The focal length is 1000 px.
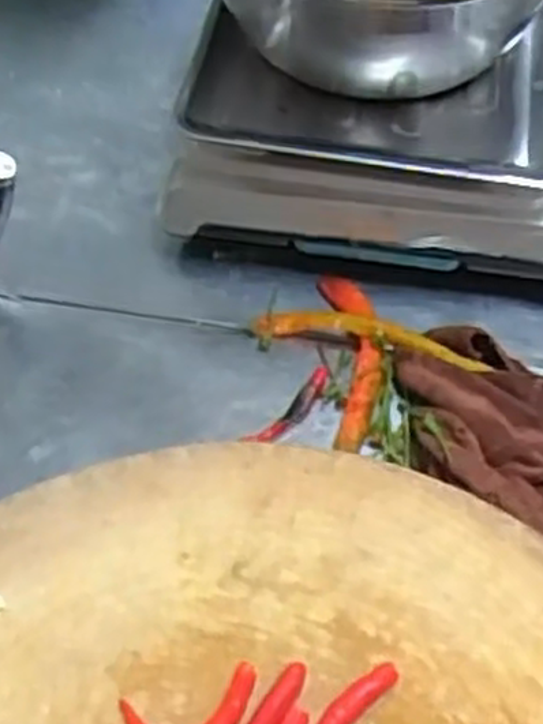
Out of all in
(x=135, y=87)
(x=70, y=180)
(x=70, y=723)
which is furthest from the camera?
(x=135, y=87)

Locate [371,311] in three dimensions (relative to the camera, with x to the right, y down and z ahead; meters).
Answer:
(0.066, -0.034, 0.651)

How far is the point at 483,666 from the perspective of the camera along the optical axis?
16.57 inches

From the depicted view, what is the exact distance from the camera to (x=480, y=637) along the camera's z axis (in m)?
0.43

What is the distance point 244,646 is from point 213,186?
1.008 ft

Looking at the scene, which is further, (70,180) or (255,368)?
(70,180)

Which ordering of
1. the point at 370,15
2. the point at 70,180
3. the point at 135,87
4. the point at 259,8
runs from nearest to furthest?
the point at 370,15 < the point at 259,8 < the point at 70,180 < the point at 135,87

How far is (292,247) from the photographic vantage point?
0.67 metres

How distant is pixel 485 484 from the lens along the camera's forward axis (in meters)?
0.53

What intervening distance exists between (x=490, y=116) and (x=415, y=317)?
0.457 feet

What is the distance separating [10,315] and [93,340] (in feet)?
0.22

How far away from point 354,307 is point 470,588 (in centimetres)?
25.6

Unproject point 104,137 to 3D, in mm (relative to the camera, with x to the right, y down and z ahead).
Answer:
(-132, -179, 778)

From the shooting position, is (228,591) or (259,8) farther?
(259,8)

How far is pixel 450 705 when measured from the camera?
1.359 ft

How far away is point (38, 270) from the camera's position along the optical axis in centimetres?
68.7

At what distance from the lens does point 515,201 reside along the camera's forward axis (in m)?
0.61

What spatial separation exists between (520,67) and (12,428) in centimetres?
39.9

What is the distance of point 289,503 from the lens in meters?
0.46

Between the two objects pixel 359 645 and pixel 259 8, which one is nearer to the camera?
pixel 359 645

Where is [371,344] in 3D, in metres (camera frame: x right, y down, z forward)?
(0.063, -0.012, 0.624)

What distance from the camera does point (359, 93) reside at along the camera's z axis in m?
0.61

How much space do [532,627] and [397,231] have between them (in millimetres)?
285
